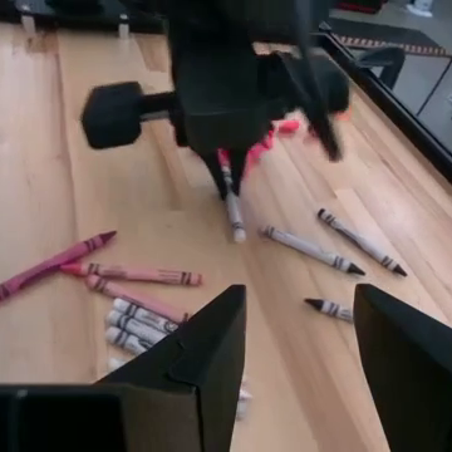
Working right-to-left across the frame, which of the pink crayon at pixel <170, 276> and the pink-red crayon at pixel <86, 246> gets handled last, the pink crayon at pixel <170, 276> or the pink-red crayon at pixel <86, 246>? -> the pink-red crayon
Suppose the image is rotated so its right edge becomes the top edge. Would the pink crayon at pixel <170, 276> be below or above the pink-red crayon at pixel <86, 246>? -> above
